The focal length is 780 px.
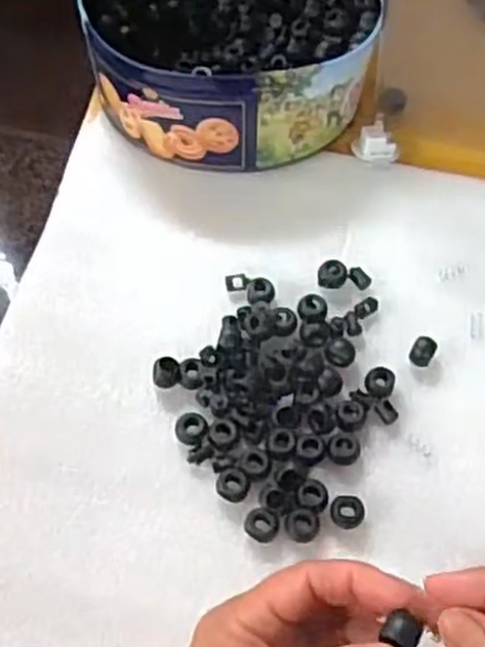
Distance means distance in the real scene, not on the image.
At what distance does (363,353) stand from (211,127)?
17.2 centimetres

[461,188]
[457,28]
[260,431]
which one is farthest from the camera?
[457,28]

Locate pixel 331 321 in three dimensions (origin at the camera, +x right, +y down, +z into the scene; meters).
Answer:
(0.053, -0.001, 0.461)

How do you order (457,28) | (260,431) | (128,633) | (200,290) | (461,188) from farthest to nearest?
(457,28) > (461,188) > (200,290) > (260,431) > (128,633)

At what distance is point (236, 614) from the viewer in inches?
11.96

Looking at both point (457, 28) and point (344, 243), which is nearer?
point (344, 243)

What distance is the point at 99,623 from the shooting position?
38.4cm

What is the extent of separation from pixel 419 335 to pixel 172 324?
14.5cm

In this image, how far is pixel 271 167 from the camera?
0.527 meters

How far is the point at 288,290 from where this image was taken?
47.5 centimetres

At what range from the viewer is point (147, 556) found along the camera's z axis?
402mm

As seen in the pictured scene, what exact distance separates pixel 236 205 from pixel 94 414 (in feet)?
0.550

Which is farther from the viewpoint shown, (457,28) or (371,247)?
(457,28)

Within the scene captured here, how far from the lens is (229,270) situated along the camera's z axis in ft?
1.589

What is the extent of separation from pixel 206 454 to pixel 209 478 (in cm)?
1.3

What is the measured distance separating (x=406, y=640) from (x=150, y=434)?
19.4cm

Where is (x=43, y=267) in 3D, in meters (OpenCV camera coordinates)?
(-0.118, -0.033, 0.472)

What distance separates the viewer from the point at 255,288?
0.473 m

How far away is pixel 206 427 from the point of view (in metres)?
0.426

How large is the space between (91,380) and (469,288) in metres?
0.235

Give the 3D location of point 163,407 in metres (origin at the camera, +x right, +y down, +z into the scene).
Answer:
(-0.044, 0.047, 0.441)

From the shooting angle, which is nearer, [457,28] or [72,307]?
[72,307]

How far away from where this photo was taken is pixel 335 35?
0.519 meters
